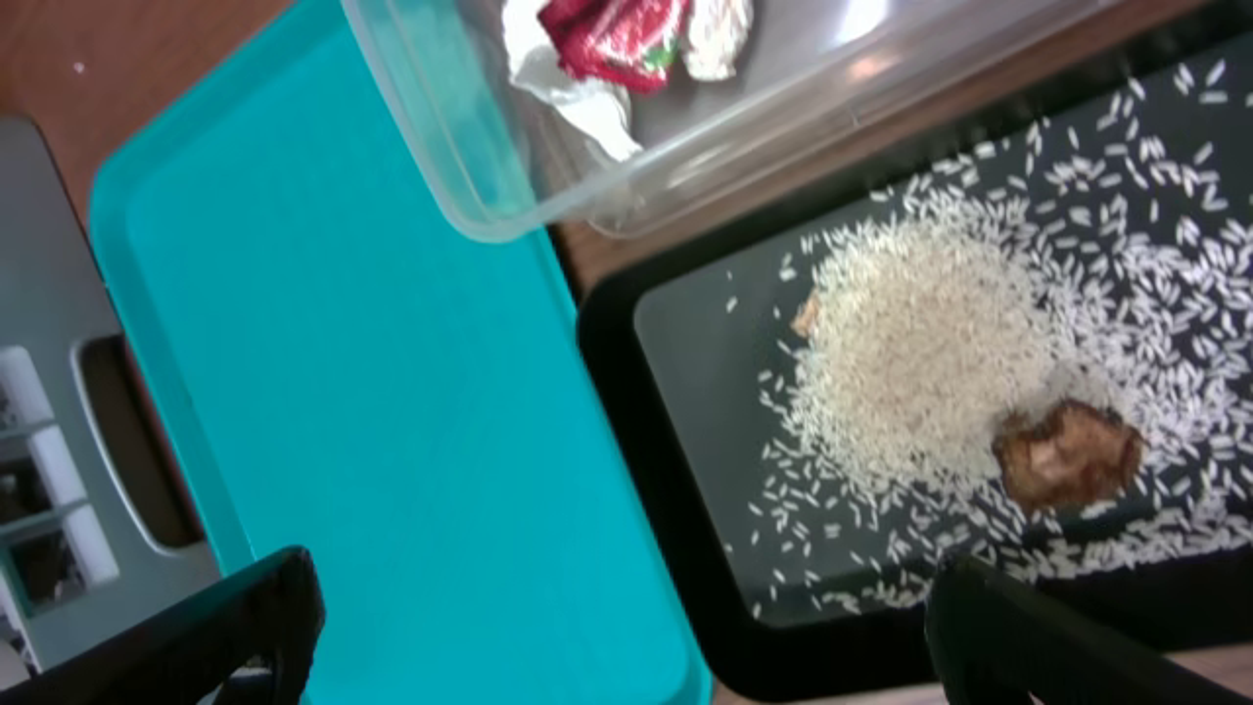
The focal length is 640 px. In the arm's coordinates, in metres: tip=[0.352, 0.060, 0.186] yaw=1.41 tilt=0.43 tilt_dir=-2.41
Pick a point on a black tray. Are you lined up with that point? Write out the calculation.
Black tray: pixel (686, 394)
Where the gripper would land: (775, 363)
Gap right in the image ≈ -0.040 m
Gap up in the image ≈ -0.017 m
Image right, in the arm's axes = (cos(yaw), sin(yaw)) = (cos(1.41), sin(1.41)) = (0.160, 0.987)
Image up, in the arm's axes = (-sin(yaw), cos(yaw)) = (-0.987, 0.160)
Move = gap right · image right + gap up · image up = -0.040 · (0.160, 0.987) + (-0.017) · (-0.987, 0.160) = (0.010, -0.042) m
Target = tip + move = (0.352, 0.060) + (0.010, -0.042) = (0.362, 0.018) m
Distance to move = √(0.010² + (-0.042)²) = 0.043 m
Lined up (within 0.02 m)? 0.043 ≥ 0.02, so no
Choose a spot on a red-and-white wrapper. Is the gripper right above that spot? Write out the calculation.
Red-and-white wrapper: pixel (627, 38)
Where the gripper would land: (775, 363)
Gap right in the image ≈ -0.053 m
Gap up in the image ≈ 0.124 m
Image right, in the arm's axes = (cos(yaw), sin(yaw)) = (cos(1.41), sin(1.41)) = (0.160, 0.987)
Image up, in the arm's axes = (-sin(yaw), cos(yaw)) = (-0.987, 0.160)
Move = gap right · image right + gap up · image up = -0.053 · (0.160, 0.987) + 0.124 · (-0.987, 0.160) = (-0.131, -0.032) m
Target = tip + move = (0.352, 0.060) + (-0.131, -0.032) = (0.221, 0.028) m
Distance to move = √((-0.131)² + (-0.032)²) = 0.135 m
Lined up (within 0.02 m)? 0.135 ≥ 0.02, so no
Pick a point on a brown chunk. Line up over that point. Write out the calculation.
Brown chunk: pixel (1067, 451)
Where the gripper would land: (775, 363)
Gap right in the image ≈ 0.105 m
Gap up in the image ≈ -0.021 m
Image right, in the arm's axes = (cos(yaw), sin(yaw)) = (cos(1.41), sin(1.41)) = (0.160, 0.987)
Image up, in the arm's axes = (-sin(yaw), cos(yaw)) = (-0.987, 0.160)
Move = gap right · image right + gap up · image up = 0.105 · (0.160, 0.987) + (-0.021) · (-0.987, 0.160) = (0.038, 0.100) m
Target = tip + move = (0.352, 0.060) + (0.038, 0.100) = (0.390, 0.160) m
Distance to move = √(0.038² + 0.100²) = 0.107 m
Lined up already (within 0.02 m)? 0.107 ≥ 0.02, so no
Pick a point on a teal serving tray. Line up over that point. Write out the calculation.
Teal serving tray: pixel (335, 394)
Where the gripper would land: (775, 363)
Gap right in the image ≈ -0.249 m
Gap up in the image ≈ -0.035 m
Image right, in the arm's axes = (cos(yaw), sin(yaw)) = (cos(1.41), sin(1.41)) = (0.160, 0.987)
Image up, in the arm's axes = (-sin(yaw), cos(yaw)) = (-0.987, 0.160)
Move = gap right · image right + gap up · image up = -0.249 · (0.160, 0.987) + (-0.035) · (-0.987, 0.160) = (-0.005, -0.251) m
Target = tip + move = (0.352, 0.060) + (-0.005, -0.251) = (0.347, -0.191) m
Distance to move = √((-0.005)² + (-0.251)²) = 0.251 m
Lined up already (within 0.02 m)? 0.251 ≥ 0.02, so no
